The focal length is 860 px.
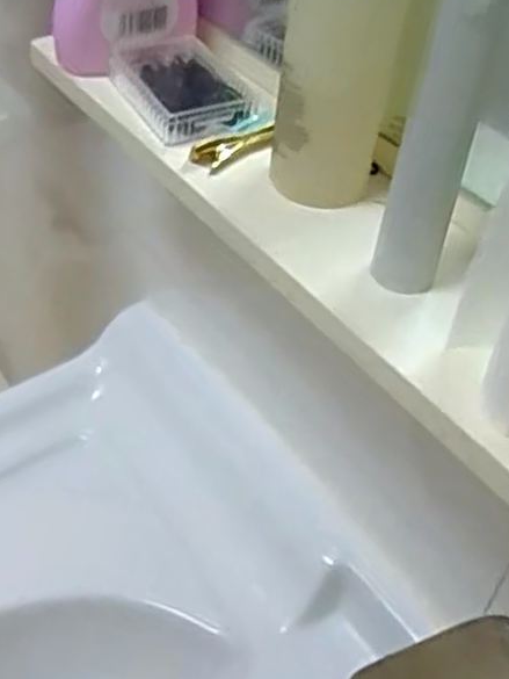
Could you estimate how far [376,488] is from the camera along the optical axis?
593 millimetres

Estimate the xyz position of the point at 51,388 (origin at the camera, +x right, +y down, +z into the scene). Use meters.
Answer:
(-0.166, 0.039, 0.705)

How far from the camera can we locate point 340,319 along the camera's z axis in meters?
0.35

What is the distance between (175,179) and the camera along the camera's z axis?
412 millimetres

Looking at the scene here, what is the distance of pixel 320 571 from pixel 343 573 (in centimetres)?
1.7

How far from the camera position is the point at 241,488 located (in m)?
0.64

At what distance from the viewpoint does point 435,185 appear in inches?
17.58

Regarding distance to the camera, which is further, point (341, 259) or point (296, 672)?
point (296, 672)

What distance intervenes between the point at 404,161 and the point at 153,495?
0.34 metres

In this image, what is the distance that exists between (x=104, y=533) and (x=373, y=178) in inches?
14.19

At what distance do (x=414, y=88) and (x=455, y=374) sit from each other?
15.0cm

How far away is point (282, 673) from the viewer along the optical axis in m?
0.57

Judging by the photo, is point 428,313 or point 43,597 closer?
point 428,313

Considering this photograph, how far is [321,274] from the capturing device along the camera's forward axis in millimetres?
367

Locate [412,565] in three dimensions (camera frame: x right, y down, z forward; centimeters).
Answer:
(10.0, 14.3, 56.8)

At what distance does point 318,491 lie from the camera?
2.017ft

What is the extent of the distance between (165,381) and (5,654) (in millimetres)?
226

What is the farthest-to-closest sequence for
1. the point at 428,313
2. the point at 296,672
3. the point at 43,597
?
the point at 43,597 > the point at 296,672 > the point at 428,313

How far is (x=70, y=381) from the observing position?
70.8cm

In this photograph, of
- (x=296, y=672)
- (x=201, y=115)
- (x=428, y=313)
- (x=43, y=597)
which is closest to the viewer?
(x=428, y=313)

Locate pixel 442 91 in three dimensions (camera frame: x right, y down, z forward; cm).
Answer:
(8.9, -11.8, 40.3)

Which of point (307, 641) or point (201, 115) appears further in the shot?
point (307, 641)
